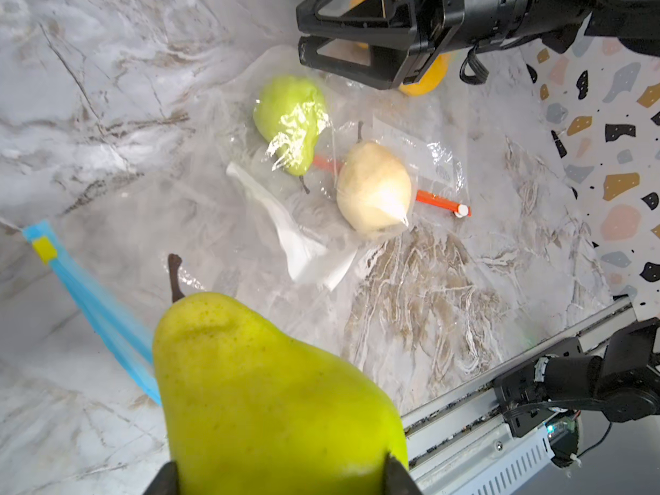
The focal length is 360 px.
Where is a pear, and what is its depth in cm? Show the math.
Location: (263, 386)
Opposite edges: (170, 453), (400, 418)
Apparent span = √((400 - 170)² + (453 - 418)²) = 233 px
Real span ≈ 6.2 cm
Distance from the camera = focal length × real span / apparent span = 360 × 6.2 / 233 = 9.6 cm
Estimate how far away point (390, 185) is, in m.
0.352
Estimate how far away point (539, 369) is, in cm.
46.9
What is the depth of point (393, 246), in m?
0.428
